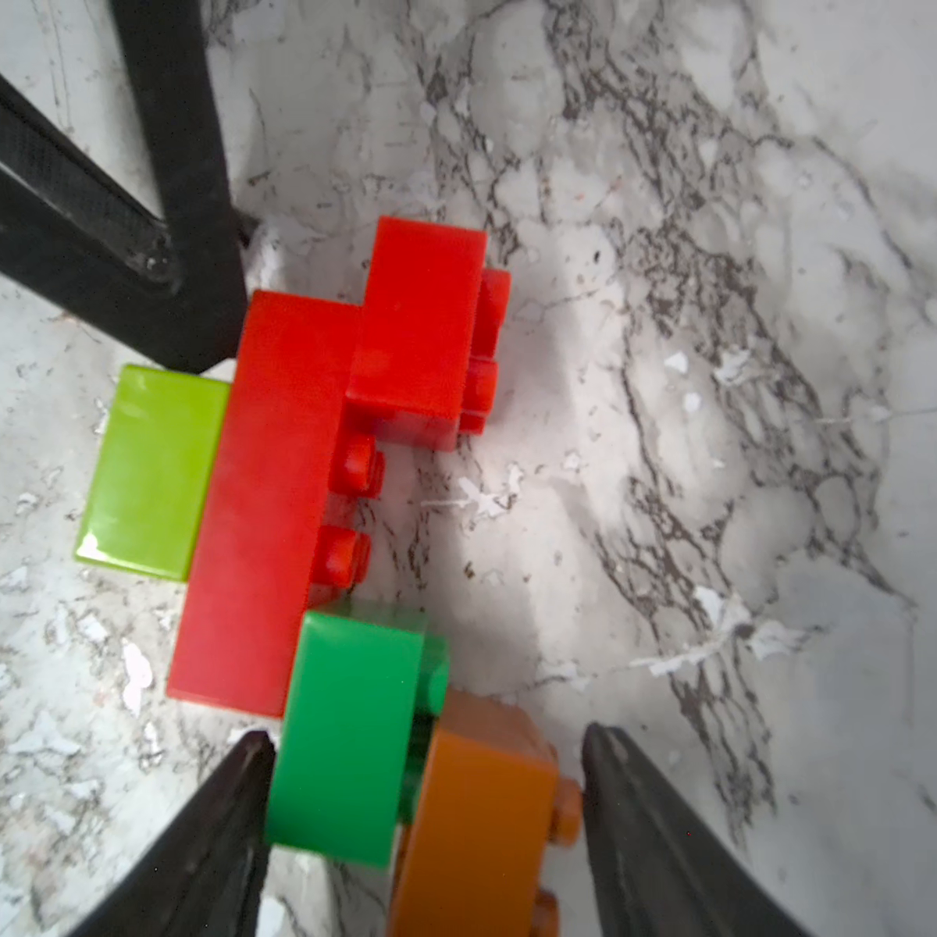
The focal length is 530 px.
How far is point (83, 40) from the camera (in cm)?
13.6
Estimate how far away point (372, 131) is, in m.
0.129
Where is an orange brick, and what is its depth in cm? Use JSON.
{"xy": [500, 805], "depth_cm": 7.3}
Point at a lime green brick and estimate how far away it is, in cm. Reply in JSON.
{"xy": [141, 521], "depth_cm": 8.6}
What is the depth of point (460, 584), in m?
0.112
